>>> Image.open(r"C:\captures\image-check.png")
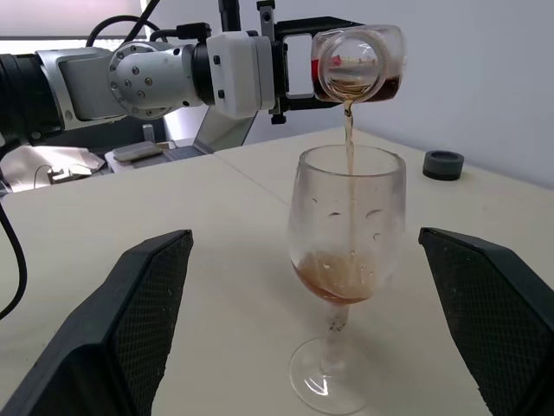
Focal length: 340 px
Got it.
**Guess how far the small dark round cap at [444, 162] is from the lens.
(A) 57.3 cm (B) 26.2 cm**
(A) 57.3 cm

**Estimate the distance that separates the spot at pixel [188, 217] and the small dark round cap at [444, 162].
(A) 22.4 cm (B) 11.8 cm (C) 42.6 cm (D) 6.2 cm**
(C) 42.6 cm

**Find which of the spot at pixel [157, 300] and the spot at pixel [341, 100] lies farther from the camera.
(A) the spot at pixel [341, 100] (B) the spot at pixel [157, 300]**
(A) the spot at pixel [341, 100]

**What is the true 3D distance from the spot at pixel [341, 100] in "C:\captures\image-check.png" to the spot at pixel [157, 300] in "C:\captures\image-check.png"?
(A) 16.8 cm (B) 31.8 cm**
(A) 16.8 cm

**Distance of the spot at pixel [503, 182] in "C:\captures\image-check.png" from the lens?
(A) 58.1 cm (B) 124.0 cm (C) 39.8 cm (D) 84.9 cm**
(A) 58.1 cm

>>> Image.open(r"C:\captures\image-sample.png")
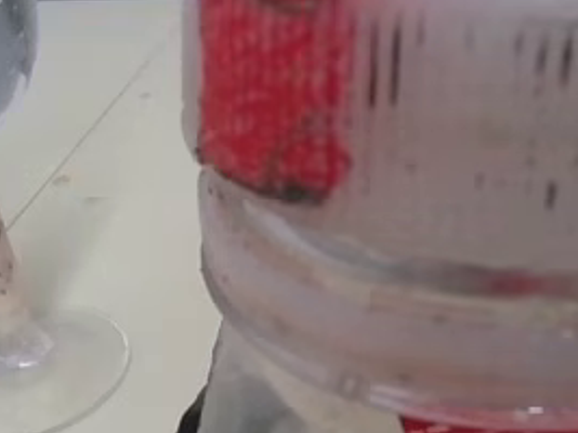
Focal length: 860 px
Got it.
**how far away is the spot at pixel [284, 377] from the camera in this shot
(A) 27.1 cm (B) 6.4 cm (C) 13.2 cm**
(B) 6.4 cm

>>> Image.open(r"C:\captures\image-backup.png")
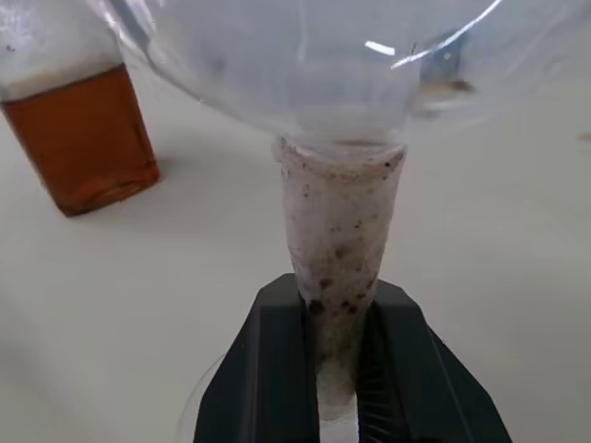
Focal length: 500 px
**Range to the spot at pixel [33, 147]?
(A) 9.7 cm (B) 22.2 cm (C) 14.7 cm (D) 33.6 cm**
(B) 22.2 cm

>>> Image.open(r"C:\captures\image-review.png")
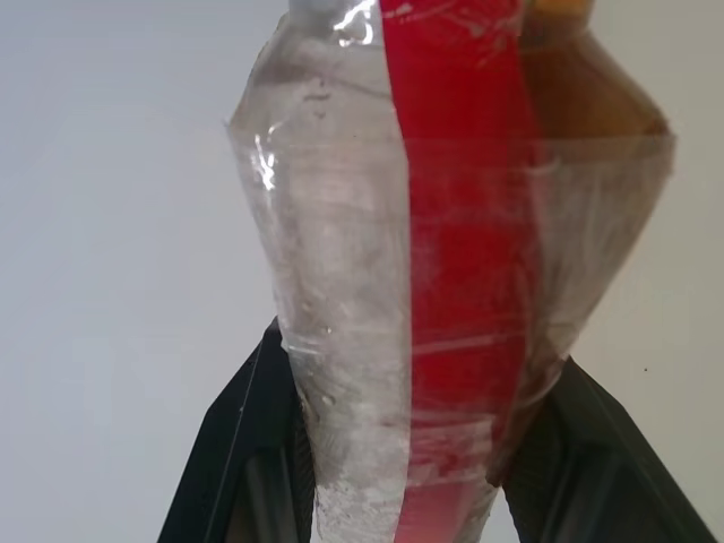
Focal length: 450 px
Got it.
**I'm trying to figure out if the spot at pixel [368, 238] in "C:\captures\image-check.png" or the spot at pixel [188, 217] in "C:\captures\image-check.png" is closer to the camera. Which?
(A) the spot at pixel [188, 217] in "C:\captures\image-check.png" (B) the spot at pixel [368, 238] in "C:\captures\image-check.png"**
(B) the spot at pixel [368, 238] in "C:\captures\image-check.png"

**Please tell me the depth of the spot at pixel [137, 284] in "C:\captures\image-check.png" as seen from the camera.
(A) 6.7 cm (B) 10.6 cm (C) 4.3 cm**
(A) 6.7 cm

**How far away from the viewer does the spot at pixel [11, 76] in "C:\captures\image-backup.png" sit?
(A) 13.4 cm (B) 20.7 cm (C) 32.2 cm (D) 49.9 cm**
(B) 20.7 cm

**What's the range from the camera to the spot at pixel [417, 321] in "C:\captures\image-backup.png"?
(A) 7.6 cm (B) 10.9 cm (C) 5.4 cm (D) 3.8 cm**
(A) 7.6 cm

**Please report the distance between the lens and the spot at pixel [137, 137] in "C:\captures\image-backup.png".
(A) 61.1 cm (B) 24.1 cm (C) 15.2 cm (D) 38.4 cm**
(B) 24.1 cm

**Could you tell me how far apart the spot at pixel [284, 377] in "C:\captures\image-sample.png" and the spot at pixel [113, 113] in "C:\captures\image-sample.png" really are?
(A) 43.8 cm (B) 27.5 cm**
(A) 43.8 cm

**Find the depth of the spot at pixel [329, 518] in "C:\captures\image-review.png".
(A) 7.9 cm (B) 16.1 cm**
(A) 7.9 cm

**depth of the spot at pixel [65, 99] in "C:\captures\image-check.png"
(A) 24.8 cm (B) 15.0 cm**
(A) 24.8 cm

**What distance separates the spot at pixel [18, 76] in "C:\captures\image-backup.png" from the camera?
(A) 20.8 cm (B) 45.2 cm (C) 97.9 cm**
(A) 20.8 cm

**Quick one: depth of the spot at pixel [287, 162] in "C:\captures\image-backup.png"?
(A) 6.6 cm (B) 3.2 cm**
(A) 6.6 cm

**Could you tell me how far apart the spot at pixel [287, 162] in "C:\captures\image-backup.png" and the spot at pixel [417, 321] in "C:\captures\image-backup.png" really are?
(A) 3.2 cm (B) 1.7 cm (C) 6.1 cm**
(A) 3.2 cm

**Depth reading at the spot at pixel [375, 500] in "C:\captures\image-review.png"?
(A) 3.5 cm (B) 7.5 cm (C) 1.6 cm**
(B) 7.5 cm

